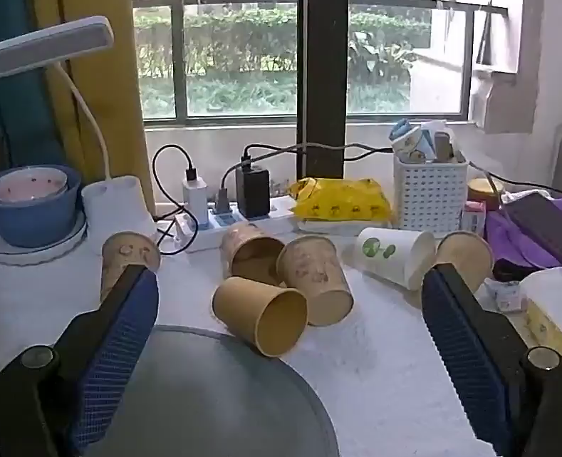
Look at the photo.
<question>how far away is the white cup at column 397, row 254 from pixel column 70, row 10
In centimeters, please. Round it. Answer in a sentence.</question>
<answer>They're about 51 centimeters apart.</answer>
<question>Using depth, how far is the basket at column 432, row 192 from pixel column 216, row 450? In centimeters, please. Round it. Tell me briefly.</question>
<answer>Somewhere around 42 centimeters.</answer>
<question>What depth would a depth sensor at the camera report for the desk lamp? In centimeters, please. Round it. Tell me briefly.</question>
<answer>Close to 59 centimeters.</answer>
